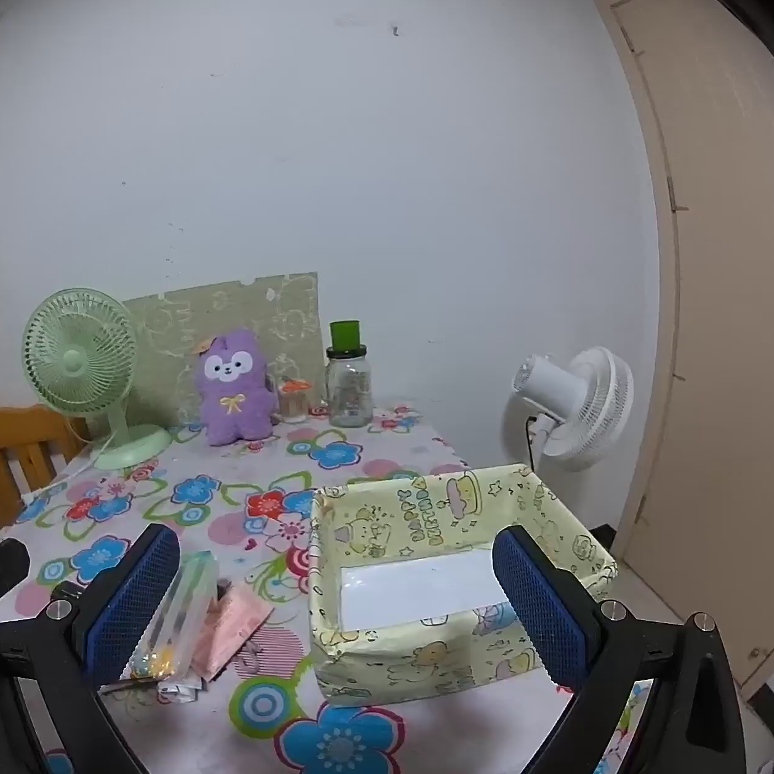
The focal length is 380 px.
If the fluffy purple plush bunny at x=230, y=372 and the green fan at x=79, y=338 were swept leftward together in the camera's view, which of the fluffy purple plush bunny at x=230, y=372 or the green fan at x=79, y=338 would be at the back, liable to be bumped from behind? the fluffy purple plush bunny
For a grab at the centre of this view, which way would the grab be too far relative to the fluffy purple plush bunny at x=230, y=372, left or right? right
